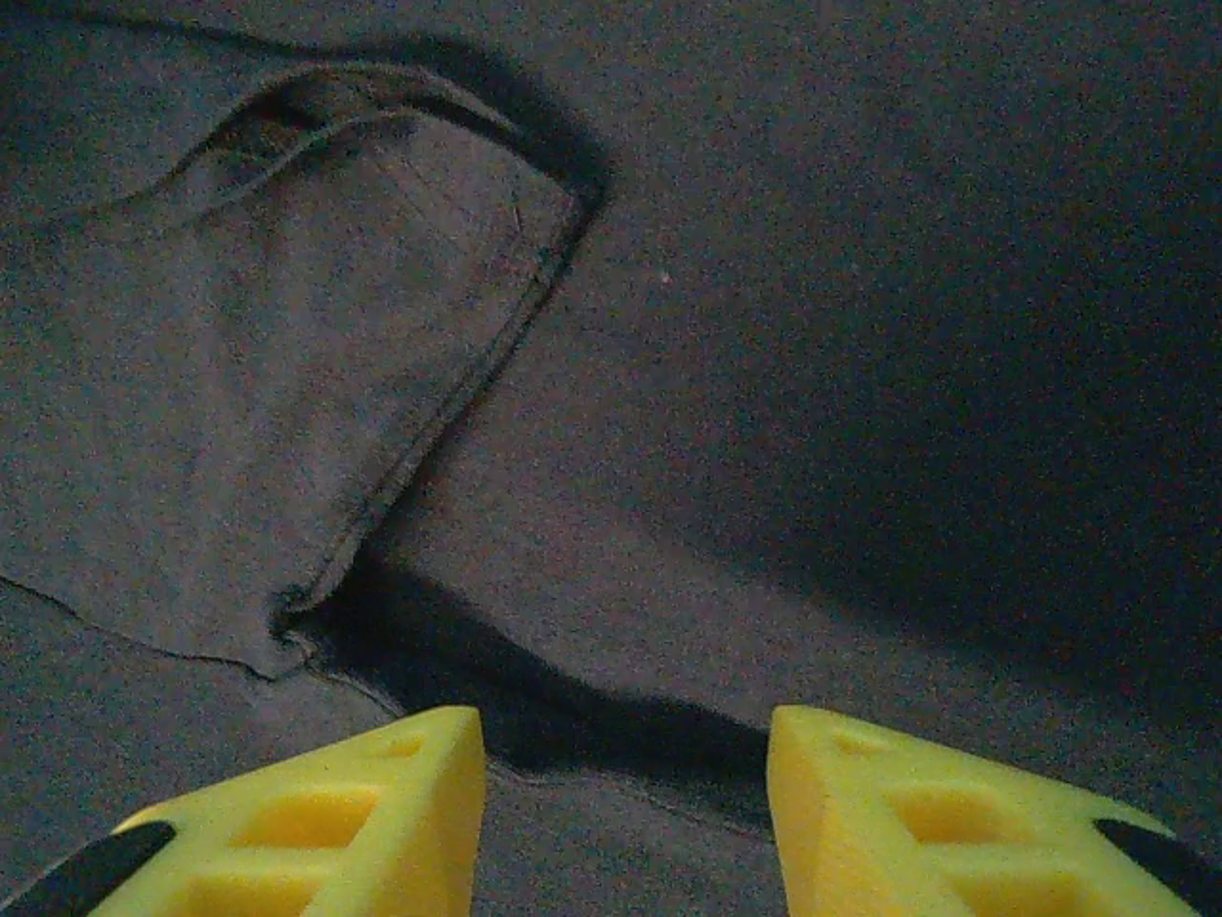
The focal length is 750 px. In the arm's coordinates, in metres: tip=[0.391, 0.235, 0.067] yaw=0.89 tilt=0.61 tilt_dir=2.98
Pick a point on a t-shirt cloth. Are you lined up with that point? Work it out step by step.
T-shirt cloth: pixel (879, 363)
Where the gripper would land if lowered straight down: (713, 663)
Offset right in the image ≈ 0.031 m
Offset up in the image ≈ 0.055 m
Image right, in the arm's axes = (cos(yaw), sin(yaw)) = (cos(0.89), sin(0.89)) = (0.629, 0.777)
Image up, in the arm's axes = (-sin(yaw), cos(yaw)) = (-0.777, 0.629)
Move = offset right × image right + offset up × image up = 0.031 × (0.629, 0.777) + 0.055 × (-0.777, 0.629) = (-0.023, 0.059) m
Goal = tip + move = (0.391, 0.235) + (-0.023, 0.059) = (0.368, 0.294) m
Distance to move = √((-0.023)² + 0.059²) = 0.063 m
Lined up (within 0.02 m)? 0.063 ≥ 0.02, so no
